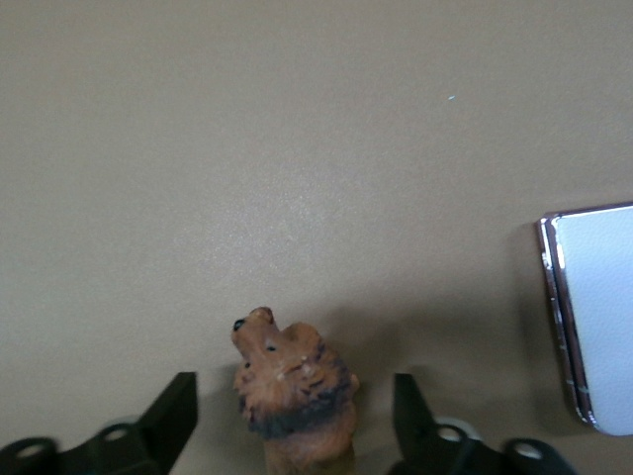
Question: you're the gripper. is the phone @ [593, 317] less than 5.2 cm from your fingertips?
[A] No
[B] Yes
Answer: A

